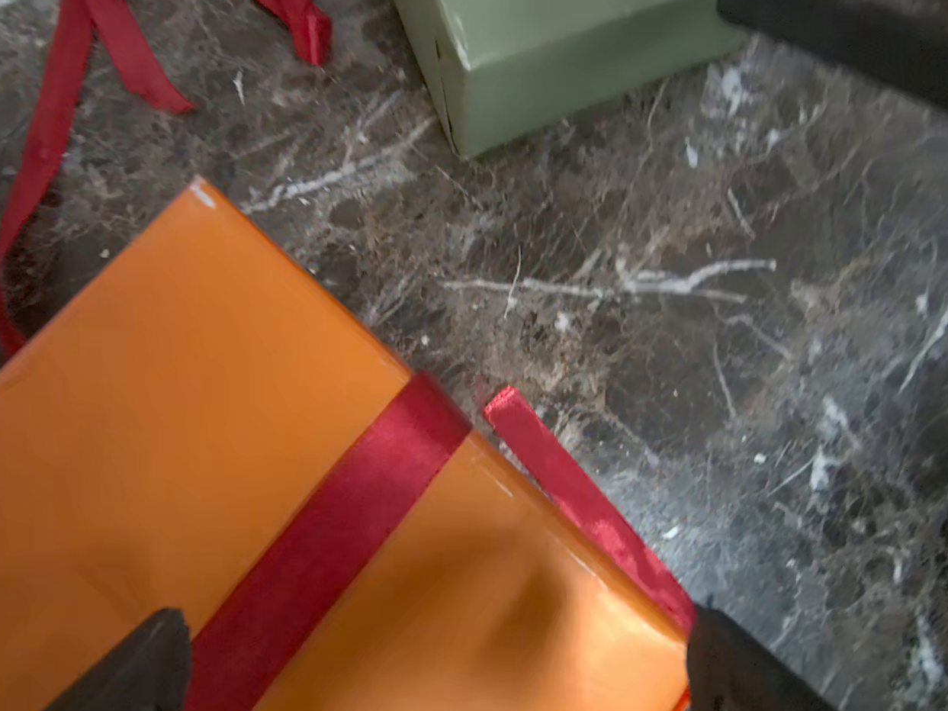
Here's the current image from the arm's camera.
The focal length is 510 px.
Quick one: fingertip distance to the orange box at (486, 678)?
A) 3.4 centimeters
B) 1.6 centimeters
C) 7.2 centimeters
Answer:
A)
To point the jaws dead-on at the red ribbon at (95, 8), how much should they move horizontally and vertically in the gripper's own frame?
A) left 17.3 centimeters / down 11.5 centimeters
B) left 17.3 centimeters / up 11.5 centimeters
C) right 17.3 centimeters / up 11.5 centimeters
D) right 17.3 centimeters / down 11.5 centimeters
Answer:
B)
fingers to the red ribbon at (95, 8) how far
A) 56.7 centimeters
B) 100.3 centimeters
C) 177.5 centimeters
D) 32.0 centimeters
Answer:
D)
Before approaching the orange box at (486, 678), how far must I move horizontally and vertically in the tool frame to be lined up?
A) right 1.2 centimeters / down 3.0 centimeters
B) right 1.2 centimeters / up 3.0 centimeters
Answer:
A)
